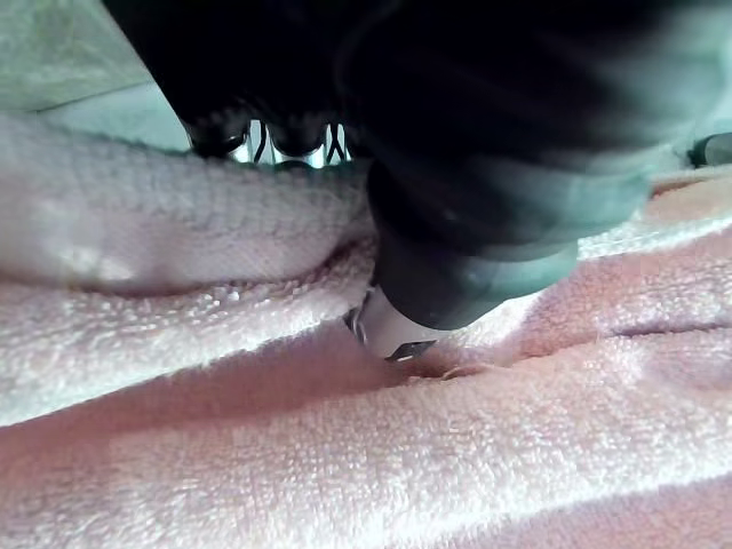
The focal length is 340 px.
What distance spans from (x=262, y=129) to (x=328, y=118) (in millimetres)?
26

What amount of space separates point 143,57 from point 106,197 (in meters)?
0.04

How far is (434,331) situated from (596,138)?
0.150 feet

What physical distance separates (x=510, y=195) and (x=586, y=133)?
0.040 feet

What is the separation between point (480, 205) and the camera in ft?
0.18

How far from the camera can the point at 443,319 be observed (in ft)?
0.25

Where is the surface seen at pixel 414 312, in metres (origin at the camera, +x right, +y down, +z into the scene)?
(0.009, 0.006, 0.076)

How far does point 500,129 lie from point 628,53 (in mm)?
16

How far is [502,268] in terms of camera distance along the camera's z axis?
67 millimetres

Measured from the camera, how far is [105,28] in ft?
0.45

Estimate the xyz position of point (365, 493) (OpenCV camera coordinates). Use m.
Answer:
(-0.002, 0.050, 0.082)

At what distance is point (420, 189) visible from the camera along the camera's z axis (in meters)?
0.06

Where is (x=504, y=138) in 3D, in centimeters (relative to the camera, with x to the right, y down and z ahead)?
(1.8, -2.1, 4.9)

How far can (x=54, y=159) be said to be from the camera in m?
0.10

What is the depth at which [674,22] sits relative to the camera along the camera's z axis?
0.117 feet

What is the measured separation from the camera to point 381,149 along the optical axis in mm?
62

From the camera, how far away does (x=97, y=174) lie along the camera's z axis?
9.6 centimetres
